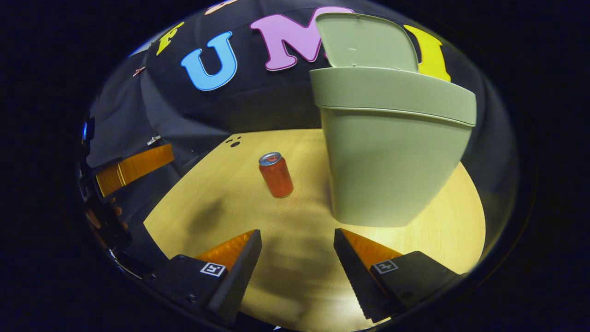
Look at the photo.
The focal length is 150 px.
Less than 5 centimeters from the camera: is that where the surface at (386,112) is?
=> No
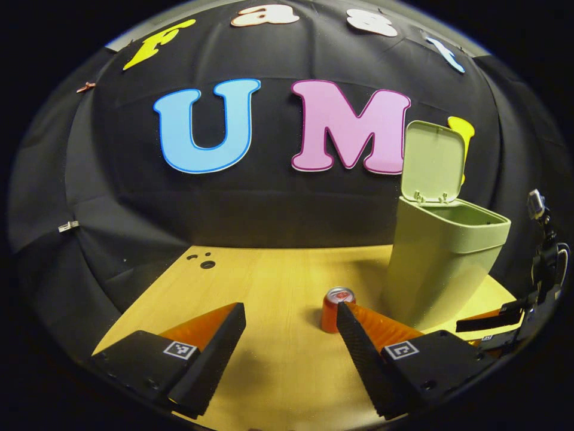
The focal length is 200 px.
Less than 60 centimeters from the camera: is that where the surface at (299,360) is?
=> Yes
